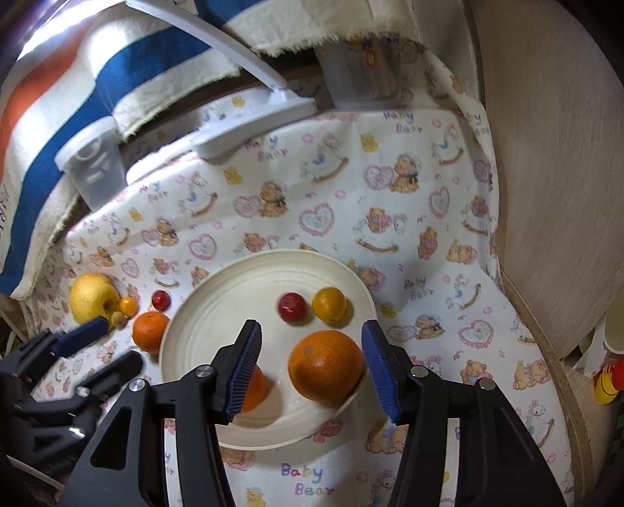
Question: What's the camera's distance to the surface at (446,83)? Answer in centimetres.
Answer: 15.9 cm

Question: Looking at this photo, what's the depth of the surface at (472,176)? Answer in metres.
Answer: 0.207 m

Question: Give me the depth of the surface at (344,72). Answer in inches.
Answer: 7.0 in

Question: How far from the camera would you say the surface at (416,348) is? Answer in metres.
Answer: 0.181 m

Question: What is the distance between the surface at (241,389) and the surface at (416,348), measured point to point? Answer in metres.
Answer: 0.157 m

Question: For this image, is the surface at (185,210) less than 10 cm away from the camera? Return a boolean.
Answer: False

